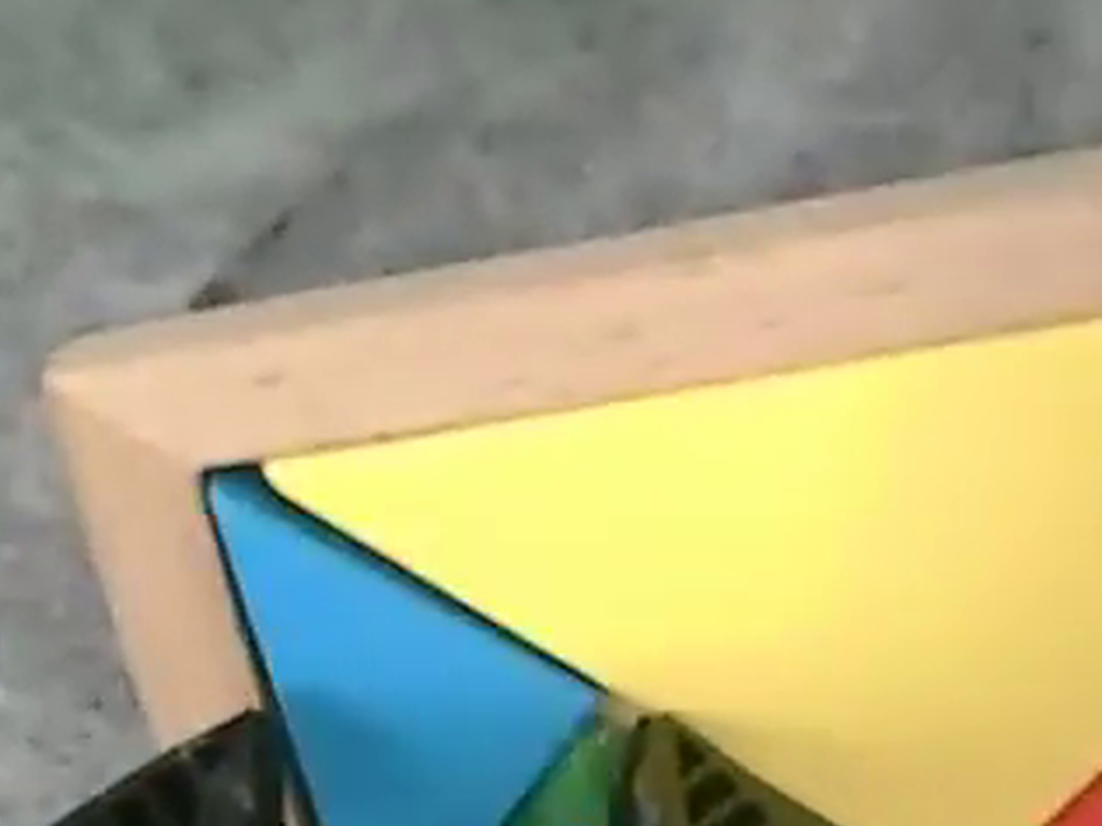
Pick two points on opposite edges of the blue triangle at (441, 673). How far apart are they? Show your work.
Physical size ≈ 2.1 cm
Opposite edges: (290, 726), (524, 645)
Size in the image = √((524 - 290)² + (726 - 645)²) = 248 px
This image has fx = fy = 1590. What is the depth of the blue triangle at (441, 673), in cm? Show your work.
Depth = focal length · physical size / size in the image = 1590 · 2.1 / 248 = 13.5 cm
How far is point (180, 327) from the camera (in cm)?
12.3
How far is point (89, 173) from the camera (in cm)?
12.2
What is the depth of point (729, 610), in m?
0.127
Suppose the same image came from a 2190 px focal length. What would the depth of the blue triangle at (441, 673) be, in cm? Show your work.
Depth = focal length · physical size / size in the image = 2190 · 2.1 / 248 = 18.5 cm
